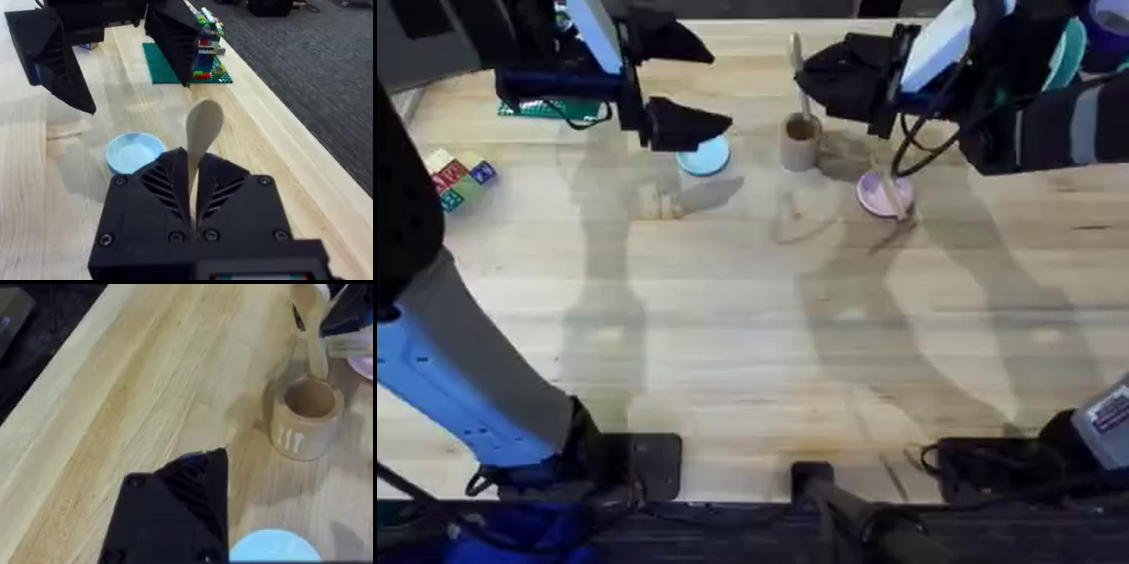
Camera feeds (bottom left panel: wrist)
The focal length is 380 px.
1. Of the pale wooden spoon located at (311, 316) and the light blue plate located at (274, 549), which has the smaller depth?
The pale wooden spoon is nearer the lens.
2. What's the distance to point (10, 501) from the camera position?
Approximately 35cm.
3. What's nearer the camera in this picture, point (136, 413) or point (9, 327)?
Should be point (136, 413).
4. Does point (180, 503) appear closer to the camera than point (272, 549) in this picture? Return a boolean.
True
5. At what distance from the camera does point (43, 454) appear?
I'd estimate 38cm.
